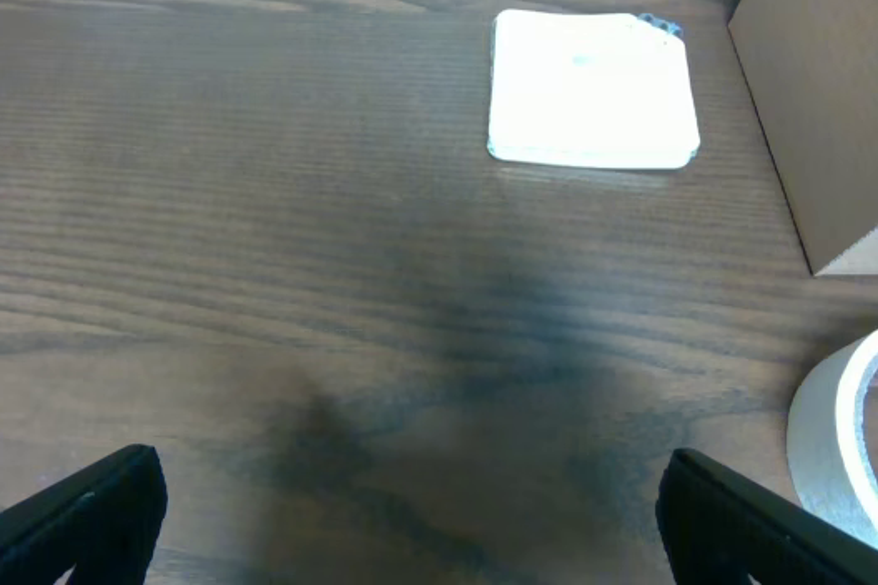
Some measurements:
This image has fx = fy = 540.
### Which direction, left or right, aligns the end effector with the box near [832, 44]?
right

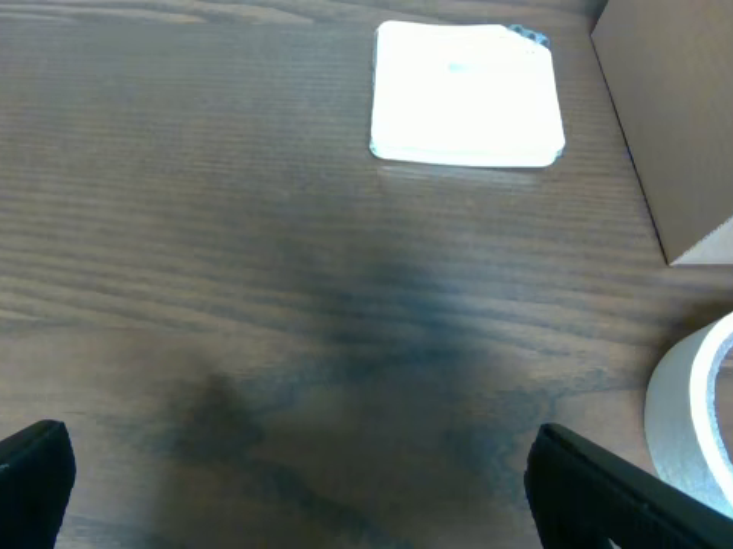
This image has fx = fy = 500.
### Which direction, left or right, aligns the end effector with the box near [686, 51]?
right

